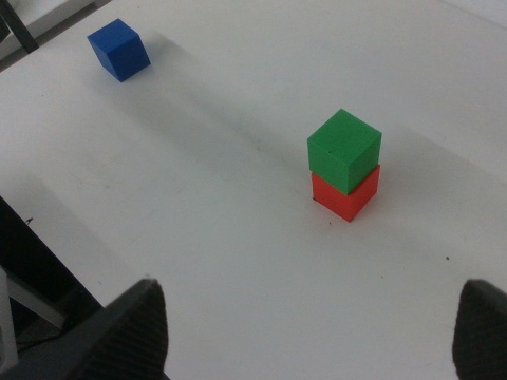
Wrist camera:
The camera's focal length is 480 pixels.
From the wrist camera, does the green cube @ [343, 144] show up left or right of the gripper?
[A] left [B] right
B
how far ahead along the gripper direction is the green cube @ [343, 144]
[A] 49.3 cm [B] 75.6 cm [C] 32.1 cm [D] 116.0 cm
C
